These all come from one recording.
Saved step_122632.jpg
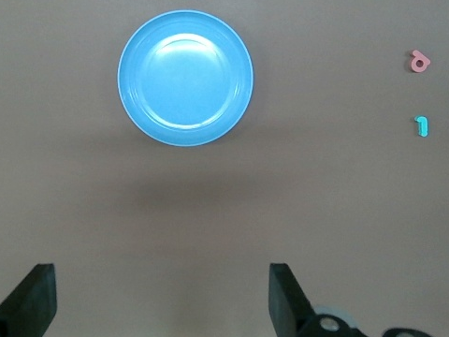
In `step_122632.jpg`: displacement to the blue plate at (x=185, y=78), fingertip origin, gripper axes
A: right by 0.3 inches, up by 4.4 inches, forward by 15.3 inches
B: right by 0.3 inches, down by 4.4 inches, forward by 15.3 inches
A
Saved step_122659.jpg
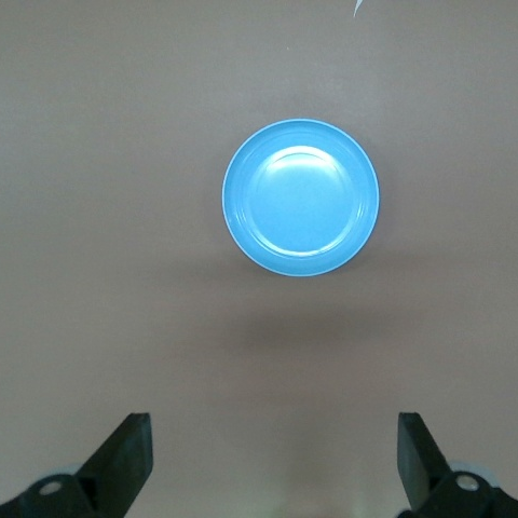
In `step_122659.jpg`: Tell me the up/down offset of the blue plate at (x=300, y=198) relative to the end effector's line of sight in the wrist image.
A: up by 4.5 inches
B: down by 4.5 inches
A
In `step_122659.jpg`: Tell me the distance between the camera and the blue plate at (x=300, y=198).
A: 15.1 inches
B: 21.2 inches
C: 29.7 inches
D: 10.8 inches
B
